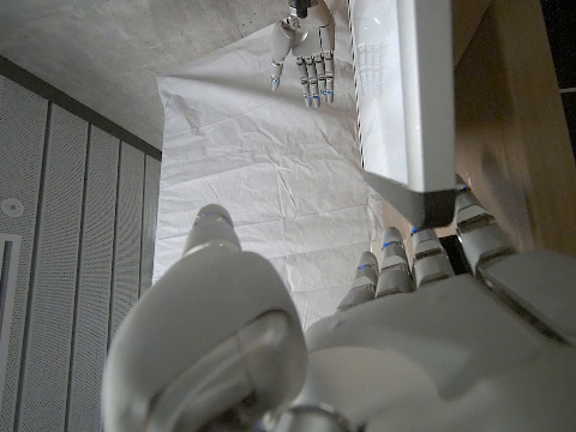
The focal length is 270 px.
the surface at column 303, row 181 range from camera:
93.6 cm
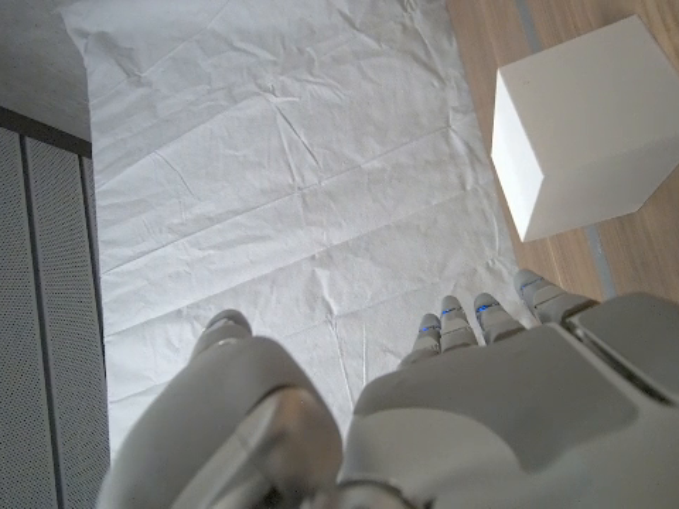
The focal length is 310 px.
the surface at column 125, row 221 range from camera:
74.6 cm
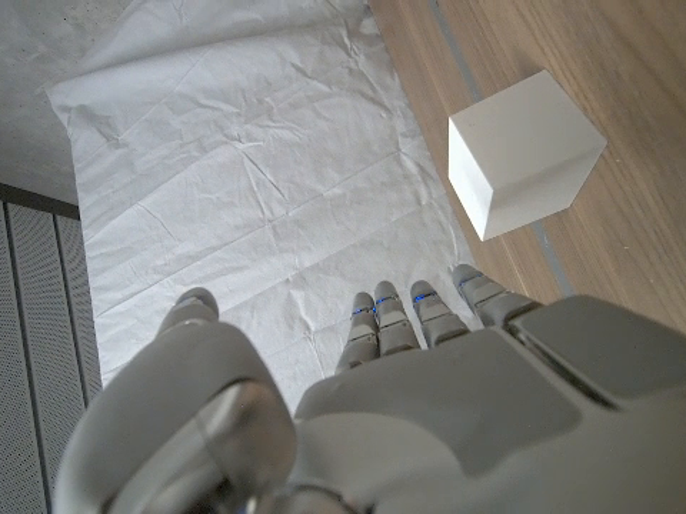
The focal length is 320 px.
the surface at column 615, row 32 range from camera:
17.3 cm
